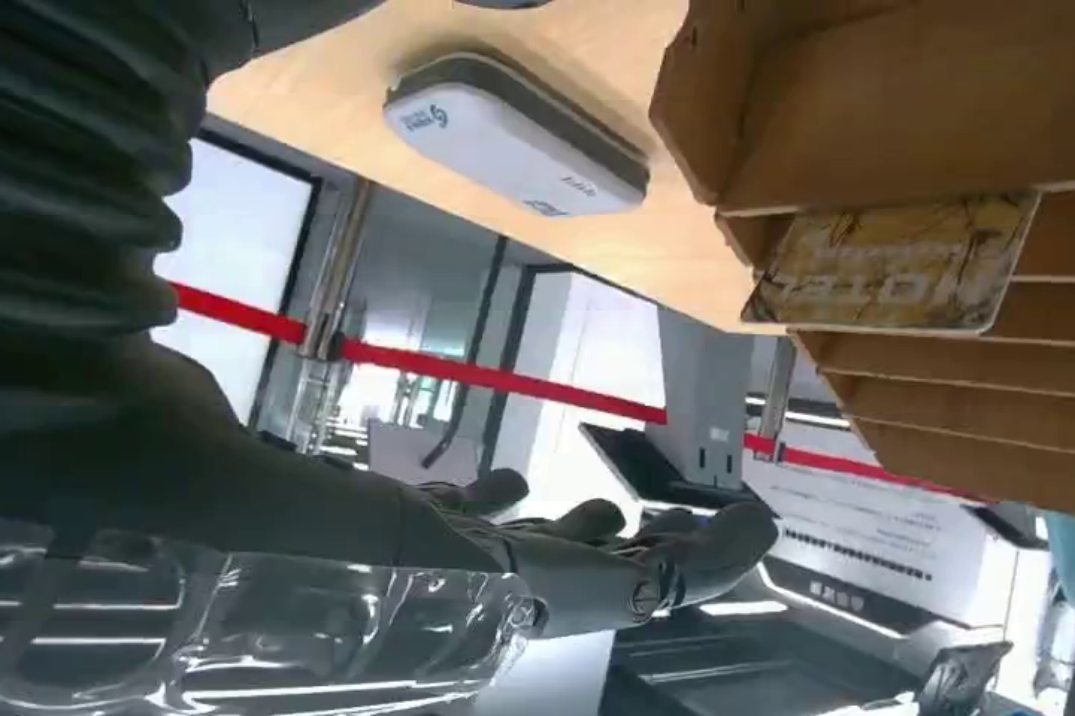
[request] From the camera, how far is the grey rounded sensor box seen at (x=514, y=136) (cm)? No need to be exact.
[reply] Roughly 30 cm.
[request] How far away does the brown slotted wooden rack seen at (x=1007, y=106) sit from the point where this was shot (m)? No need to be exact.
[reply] Estimated at 0.12 m.
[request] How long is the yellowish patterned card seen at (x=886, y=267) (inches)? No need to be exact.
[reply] Around 2 in, longest side.
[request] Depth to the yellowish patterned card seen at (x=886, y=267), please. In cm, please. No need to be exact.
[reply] About 12 cm from the camera.
